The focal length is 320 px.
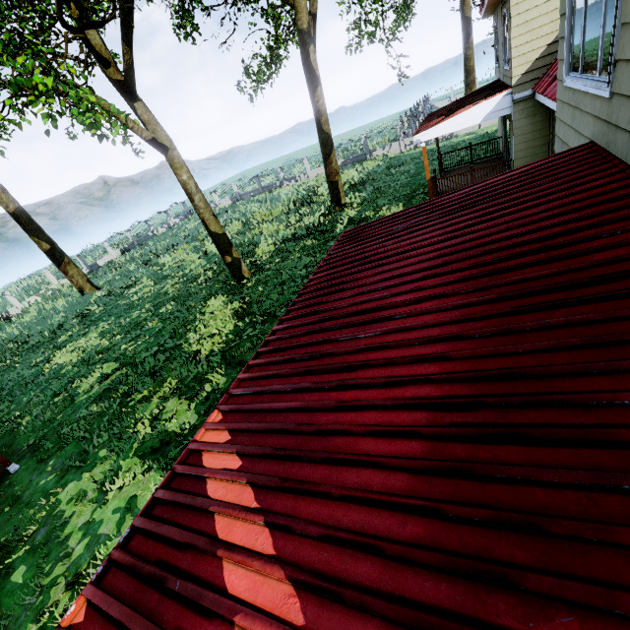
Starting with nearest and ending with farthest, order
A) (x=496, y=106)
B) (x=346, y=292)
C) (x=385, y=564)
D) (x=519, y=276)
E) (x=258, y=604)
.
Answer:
1. (x=385, y=564)
2. (x=258, y=604)
3. (x=519, y=276)
4. (x=346, y=292)
5. (x=496, y=106)

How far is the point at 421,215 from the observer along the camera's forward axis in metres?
4.15

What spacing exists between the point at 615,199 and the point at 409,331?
1906 mm

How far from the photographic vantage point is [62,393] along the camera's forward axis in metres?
11.4

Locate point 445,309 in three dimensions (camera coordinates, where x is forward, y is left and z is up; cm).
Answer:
(230, -95, 4)

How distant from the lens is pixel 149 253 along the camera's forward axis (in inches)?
1153

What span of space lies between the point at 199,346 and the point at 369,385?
979 centimetres

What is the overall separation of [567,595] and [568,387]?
0.81 metres

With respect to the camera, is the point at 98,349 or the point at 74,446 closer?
the point at 74,446

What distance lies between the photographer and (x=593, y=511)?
1.04 meters

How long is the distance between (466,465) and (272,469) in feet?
3.46

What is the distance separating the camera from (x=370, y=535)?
1.28m

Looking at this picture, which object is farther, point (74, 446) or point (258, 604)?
point (74, 446)

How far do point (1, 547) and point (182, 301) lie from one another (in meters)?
10.1

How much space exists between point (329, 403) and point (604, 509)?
1.32 m

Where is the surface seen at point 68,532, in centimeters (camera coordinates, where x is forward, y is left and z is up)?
(617, 483, -425)

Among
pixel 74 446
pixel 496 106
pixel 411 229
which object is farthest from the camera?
pixel 496 106

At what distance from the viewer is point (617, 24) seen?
2688mm

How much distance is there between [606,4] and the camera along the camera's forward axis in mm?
3020

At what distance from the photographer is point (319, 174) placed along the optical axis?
32438 millimetres

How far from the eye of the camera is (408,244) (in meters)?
3.58

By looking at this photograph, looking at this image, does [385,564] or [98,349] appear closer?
[385,564]

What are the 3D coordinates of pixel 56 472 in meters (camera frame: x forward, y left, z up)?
(7.76, 6.36, -3.87)
